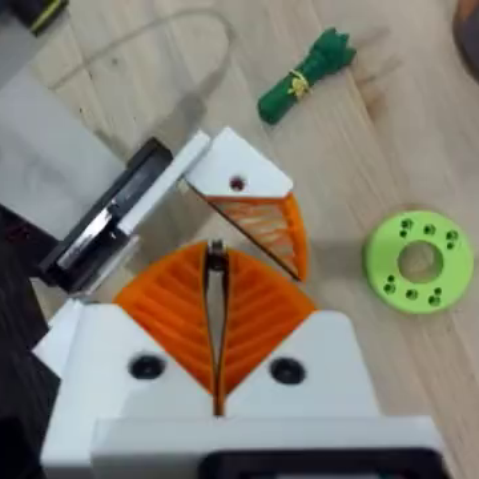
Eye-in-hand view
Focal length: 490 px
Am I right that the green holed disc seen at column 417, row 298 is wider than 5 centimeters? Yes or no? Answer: yes
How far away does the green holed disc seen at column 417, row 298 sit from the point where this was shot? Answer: Estimated at 0.419 meters.
